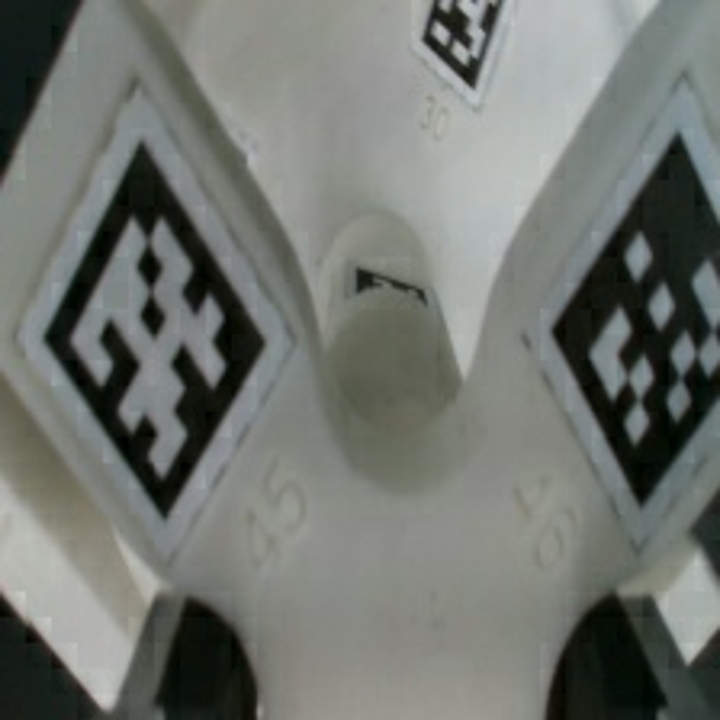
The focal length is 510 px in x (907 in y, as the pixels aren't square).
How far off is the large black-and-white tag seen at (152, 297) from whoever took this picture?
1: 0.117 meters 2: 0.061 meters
2: 0.061 meters
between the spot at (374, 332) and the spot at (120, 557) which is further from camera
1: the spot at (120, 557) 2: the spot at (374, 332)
1: the spot at (120, 557)
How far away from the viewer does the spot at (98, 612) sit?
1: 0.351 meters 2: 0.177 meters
2: 0.177 meters
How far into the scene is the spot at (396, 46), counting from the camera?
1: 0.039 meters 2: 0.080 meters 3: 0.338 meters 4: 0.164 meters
4: 0.164 meters
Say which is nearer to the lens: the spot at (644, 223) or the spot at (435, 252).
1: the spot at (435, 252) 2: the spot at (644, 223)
2: the spot at (644, 223)
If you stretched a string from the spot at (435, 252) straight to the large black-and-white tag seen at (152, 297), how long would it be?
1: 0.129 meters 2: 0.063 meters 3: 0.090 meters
1: 0.129 meters
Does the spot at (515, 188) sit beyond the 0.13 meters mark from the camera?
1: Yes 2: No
1: Yes
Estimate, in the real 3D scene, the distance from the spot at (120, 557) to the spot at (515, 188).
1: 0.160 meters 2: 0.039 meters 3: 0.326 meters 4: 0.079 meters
1: 0.160 meters
